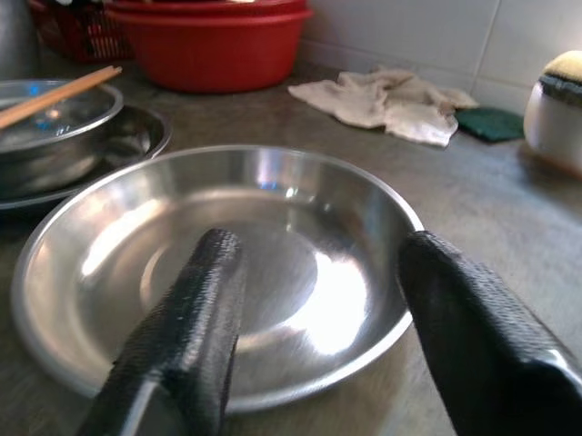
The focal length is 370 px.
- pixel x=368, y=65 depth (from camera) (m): 0.549
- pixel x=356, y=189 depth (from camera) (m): 0.219
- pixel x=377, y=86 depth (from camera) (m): 0.473
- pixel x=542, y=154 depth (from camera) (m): 0.325
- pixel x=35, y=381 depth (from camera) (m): 0.145
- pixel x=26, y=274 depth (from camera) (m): 0.152
